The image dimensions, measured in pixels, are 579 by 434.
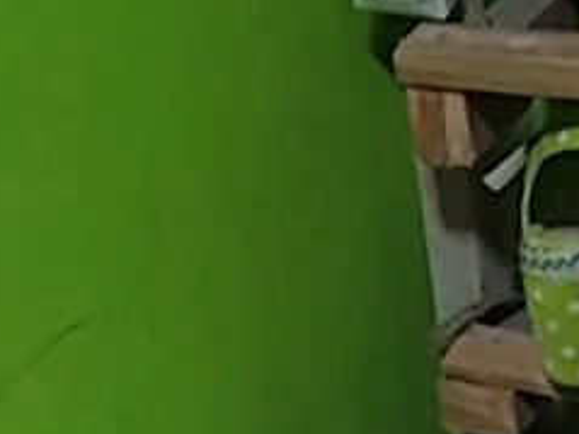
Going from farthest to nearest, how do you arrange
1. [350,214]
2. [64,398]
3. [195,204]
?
[350,214], [195,204], [64,398]

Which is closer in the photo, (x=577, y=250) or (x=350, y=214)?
(x=577, y=250)

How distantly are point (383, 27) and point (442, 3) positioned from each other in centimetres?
4.5

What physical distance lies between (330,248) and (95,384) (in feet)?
0.699

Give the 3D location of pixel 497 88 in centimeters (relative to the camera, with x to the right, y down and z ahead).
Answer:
(11.0, -6.8, 71.1)

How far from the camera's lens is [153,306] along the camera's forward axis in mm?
715

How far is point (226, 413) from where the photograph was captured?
31.39 inches

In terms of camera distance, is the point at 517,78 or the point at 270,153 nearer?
the point at 517,78

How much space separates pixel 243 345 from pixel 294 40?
0.589 ft

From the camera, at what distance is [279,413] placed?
2.750ft

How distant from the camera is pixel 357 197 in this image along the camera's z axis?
0.844 meters

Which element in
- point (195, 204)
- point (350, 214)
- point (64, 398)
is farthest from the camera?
point (350, 214)

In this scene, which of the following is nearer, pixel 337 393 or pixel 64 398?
pixel 64 398

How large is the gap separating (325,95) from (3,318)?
27.2 centimetres

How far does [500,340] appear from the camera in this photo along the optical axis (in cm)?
81.5

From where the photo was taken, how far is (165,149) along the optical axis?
2.373 ft

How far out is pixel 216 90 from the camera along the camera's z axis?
74.8cm

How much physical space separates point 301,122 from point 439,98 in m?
0.099

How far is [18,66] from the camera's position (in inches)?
24.35

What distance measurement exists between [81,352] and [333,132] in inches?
9.22

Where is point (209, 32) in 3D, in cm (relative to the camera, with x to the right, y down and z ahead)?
(-4.3, -10.0, 73.4)

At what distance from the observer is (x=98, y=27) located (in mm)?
665

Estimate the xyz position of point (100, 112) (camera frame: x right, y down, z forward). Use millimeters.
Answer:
(-94, -52, 681)
